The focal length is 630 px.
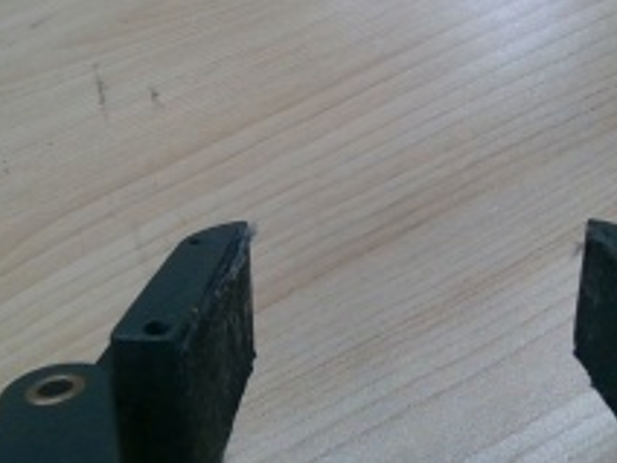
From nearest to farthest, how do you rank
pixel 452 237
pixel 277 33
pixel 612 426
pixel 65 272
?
1. pixel 612 426
2. pixel 452 237
3. pixel 65 272
4. pixel 277 33

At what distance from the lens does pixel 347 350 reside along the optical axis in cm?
16.9

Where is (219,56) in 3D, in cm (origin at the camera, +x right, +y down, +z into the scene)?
(-3.6, -7.1, 25.9)

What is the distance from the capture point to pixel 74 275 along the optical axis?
8.16 inches

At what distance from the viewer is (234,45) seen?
0.859 feet

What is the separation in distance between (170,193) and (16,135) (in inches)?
3.29

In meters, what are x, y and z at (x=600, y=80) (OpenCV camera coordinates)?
(0.098, -0.051, 0.204)

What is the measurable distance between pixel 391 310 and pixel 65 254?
4.41 inches

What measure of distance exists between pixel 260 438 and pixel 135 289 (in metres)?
0.066

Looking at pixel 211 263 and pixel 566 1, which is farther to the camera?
pixel 566 1

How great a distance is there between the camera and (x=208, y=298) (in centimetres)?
8.2

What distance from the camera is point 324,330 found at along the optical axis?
6.86 inches

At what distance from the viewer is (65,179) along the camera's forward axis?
23.6 cm

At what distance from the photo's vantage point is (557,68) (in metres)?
0.212

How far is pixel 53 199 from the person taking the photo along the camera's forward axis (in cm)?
23.1

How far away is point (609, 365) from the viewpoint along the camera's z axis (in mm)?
92

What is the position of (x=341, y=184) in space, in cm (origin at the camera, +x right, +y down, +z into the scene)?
(1.1, -1.5, 20.4)

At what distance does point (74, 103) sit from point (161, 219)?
84mm

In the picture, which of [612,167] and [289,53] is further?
[289,53]

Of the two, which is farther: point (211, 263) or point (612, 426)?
point (612, 426)

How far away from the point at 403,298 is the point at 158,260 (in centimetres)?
8.0

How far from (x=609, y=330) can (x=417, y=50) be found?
0.164 m

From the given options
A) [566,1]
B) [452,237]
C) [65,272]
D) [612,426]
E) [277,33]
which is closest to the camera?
[612,426]
